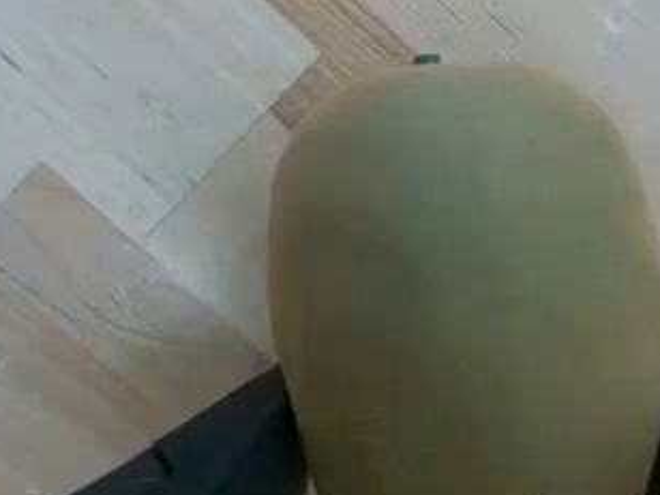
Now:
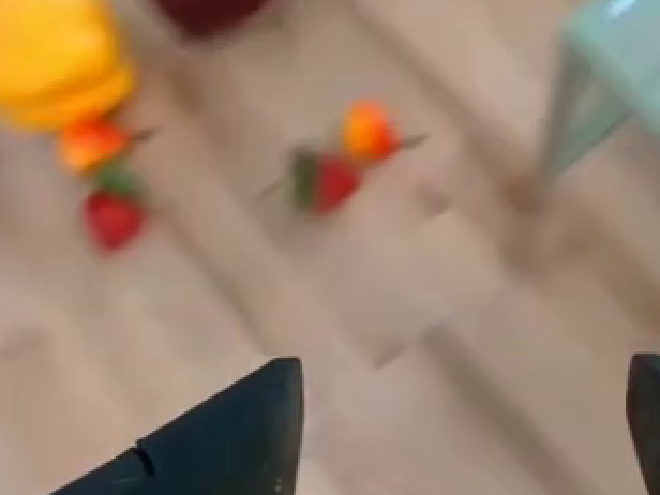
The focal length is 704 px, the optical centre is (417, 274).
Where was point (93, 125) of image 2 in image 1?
out of view
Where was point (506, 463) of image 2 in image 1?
out of view
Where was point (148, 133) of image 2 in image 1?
out of view
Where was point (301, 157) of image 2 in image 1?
out of view
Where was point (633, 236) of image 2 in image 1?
out of view
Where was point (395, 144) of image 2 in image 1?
out of view
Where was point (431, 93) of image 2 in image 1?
out of view
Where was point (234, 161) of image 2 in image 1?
out of view
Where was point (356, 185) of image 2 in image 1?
out of view
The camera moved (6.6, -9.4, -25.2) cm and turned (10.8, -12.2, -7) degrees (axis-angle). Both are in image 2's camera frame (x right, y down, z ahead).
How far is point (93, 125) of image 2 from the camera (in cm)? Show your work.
In image 1: out of view, so can't triangulate
Depth ~ 38.8 cm
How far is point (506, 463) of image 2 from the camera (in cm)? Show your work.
In image 1: out of view, so can't triangulate
Depth ~ 36.4 cm
